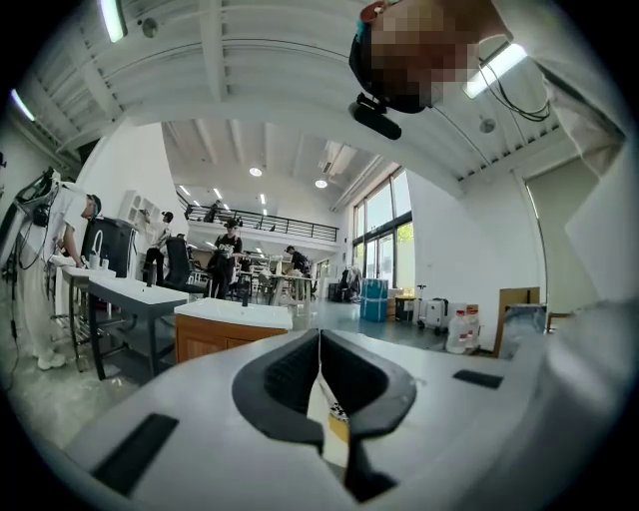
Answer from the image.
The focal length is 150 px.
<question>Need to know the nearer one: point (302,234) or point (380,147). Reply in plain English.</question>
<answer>Comparing point (302,234) and point (380,147), the smaller distance from the camera belongs to point (380,147).</answer>
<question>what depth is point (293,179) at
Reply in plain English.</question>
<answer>From the viewpoint of this photo, point (293,179) is 22.1 feet away.</answer>
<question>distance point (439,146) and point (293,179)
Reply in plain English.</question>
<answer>A straight line from point (439,146) to point (293,179) would be 20.8 feet long.</answer>
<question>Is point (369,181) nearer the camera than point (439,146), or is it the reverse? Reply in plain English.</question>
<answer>Between point (369,181) and point (439,146), the lens is nearest to point (439,146).</answer>
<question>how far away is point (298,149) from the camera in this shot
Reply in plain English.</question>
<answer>From the lens, point (298,149) is about 17.0 feet away.</answer>
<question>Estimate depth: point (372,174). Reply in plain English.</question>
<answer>From where the picture was taken, point (372,174) is about 16.3 feet away.</answer>
